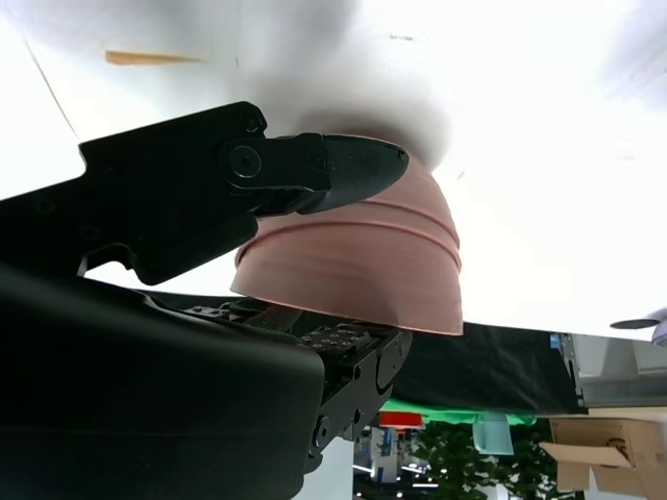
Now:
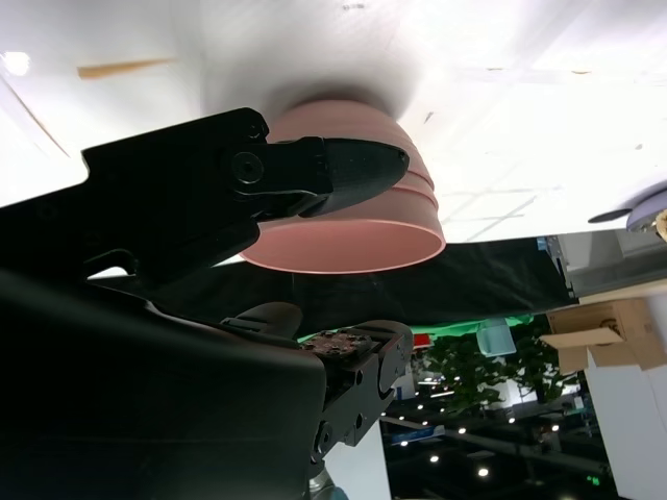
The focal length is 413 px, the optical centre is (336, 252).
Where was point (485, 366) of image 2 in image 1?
[476, 463]
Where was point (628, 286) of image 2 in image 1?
[642, 407]
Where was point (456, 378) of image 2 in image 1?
[443, 471]
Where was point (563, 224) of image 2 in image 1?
[583, 323]
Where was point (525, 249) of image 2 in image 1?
[537, 344]
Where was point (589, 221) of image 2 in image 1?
[611, 325]
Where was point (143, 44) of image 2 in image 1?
[177, 37]
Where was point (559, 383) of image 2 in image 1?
[553, 499]
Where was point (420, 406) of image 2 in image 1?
[399, 494]
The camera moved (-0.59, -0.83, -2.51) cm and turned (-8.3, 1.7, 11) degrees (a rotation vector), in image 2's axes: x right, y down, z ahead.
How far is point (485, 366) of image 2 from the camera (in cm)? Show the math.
Match in image 1: (476, 463)
Lens distortion: small
Corrected for the turn = (476, 463) rotated by (8.3, -1.7, -11) degrees = (485, 364)
Shift in y = 364 - 366 = -2 px, too small to triangulate
Estimated depth ≈ 355.4 cm
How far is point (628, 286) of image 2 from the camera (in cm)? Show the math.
Match in image 1: (642, 407)
Lens distortion: small
Corrected for the turn = (642, 407) rotated by (8.3, -1.7, -11) degrees = (631, 284)
Shift in x = 631 - 628 = 3 px, too small to triangulate
Estimated depth ≈ 168.3 cm
